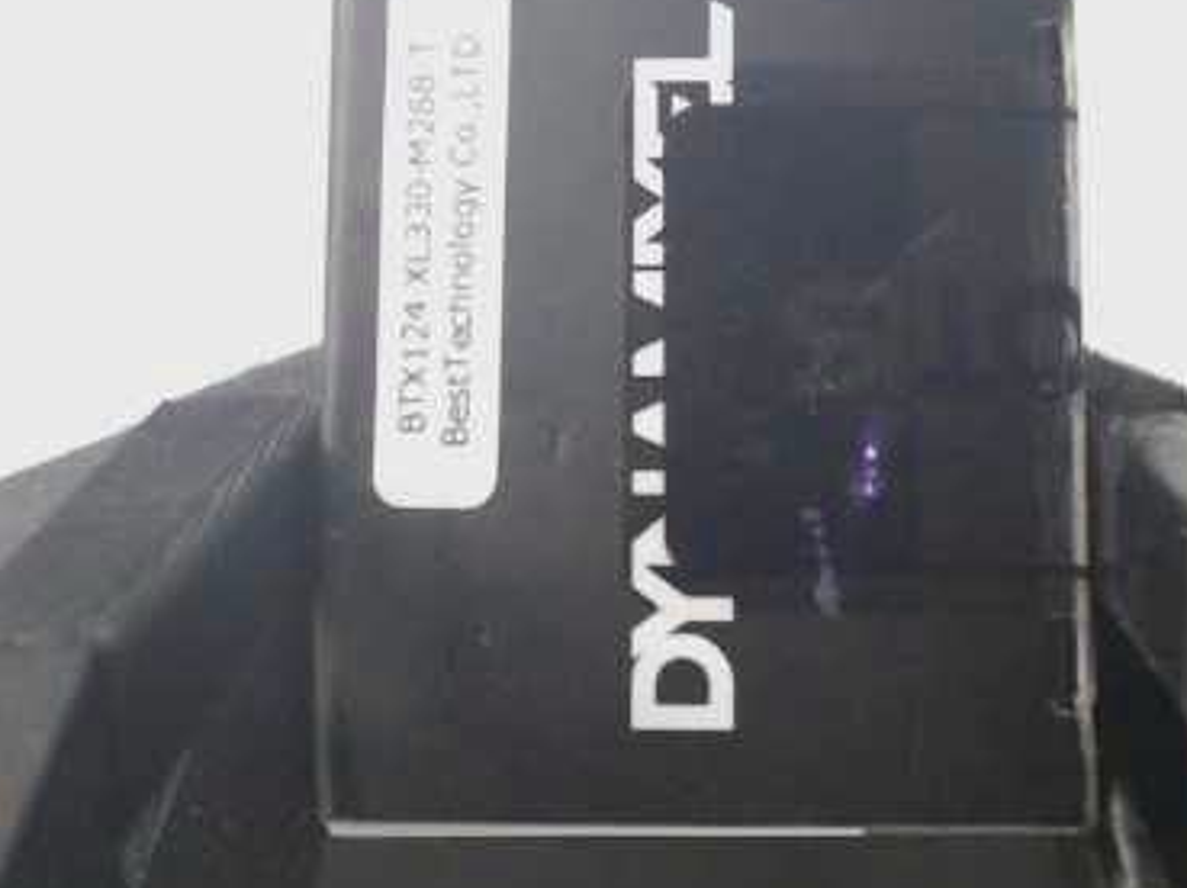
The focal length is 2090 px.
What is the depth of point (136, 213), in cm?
24.5
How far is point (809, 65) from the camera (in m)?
0.130
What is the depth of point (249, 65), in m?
0.249
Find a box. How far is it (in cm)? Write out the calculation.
Pixel: (702, 497)
Opposite edges: (329, 377), (1075, 368)
Span in pixels = sqrt((1075 - 329)**2 + (377 - 368)**2) = 746 px
True span ~ 4.5 cm
Depth = focal length * true span / span in pixels = 2090 * 4.5 / 746 = 12.6 cm
